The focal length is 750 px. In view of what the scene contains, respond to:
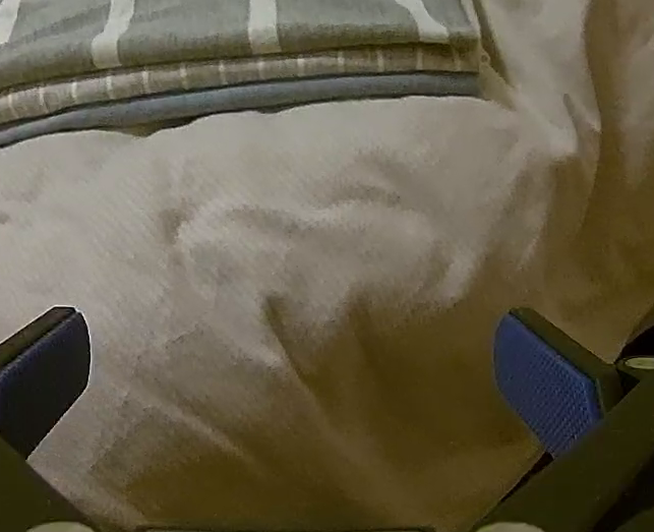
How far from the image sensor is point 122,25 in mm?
375

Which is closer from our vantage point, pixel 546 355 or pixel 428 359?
pixel 546 355

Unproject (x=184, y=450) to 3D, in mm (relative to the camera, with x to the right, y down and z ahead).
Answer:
(-54, 72, 287)

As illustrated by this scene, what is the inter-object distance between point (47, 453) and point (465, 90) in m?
0.24

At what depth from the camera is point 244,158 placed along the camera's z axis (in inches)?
13.08

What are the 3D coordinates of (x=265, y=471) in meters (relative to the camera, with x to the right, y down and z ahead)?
(-0.024, 0.086, 0.307)

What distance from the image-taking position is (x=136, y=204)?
1.043 feet

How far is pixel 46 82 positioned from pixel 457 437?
275 millimetres

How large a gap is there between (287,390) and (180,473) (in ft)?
0.18

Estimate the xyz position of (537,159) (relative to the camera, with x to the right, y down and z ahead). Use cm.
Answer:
(10.1, -4.9, 35.2)

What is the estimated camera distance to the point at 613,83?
1.317 ft

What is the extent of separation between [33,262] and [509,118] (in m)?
0.23

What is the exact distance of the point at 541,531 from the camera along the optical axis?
0.06m

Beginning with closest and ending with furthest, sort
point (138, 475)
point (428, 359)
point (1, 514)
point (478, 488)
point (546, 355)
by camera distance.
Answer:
point (1, 514)
point (546, 355)
point (138, 475)
point (428, 359)
point (478, 488)

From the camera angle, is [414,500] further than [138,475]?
Yes

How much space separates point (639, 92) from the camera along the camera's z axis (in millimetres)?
406

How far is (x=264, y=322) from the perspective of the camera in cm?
29.9

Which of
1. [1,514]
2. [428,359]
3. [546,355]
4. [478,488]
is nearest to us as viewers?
[1,514]

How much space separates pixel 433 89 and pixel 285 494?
0.644 feet

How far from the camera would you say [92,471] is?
27.3 centimetres

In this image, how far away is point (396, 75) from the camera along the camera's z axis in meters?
0.35

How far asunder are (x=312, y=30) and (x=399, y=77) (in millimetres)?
46
